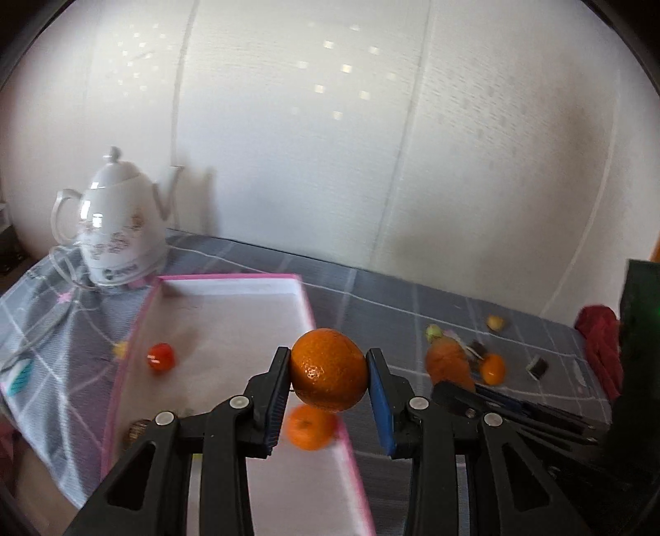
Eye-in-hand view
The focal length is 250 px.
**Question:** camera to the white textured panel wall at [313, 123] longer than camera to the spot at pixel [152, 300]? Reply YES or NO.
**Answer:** YES

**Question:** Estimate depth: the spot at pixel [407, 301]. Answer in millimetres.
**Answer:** 373 mm

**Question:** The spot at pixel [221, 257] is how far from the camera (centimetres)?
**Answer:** 38.4 cm

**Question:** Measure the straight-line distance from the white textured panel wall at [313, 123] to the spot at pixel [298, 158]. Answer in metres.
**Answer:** 0.059 m

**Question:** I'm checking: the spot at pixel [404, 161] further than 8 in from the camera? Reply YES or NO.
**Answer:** YES

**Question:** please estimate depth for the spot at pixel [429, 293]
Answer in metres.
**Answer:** 0.401 m

